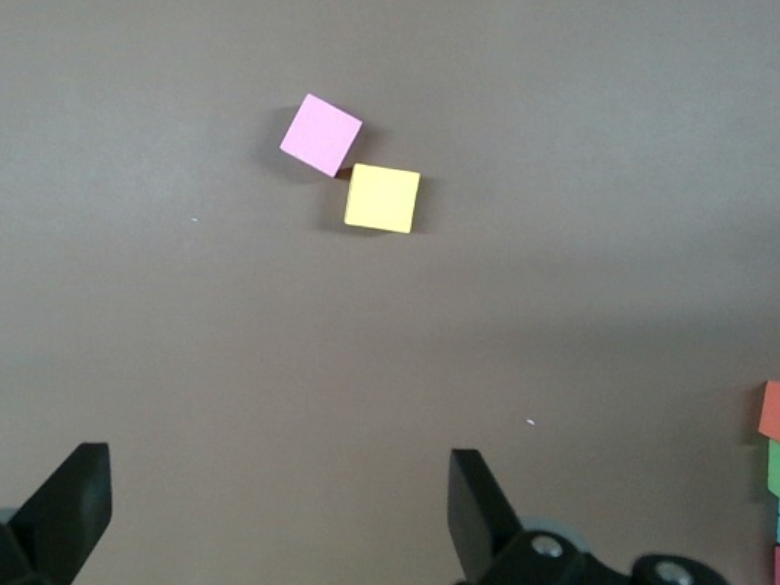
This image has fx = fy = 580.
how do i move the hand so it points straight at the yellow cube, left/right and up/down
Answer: right 7.4 cm / up 9.2 cm
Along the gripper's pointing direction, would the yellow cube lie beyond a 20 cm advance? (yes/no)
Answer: yes
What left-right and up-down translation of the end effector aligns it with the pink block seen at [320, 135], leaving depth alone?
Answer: right 1.3 cm / up 14.7 cm
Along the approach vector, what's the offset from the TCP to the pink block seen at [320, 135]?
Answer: approx. 40.5 cm
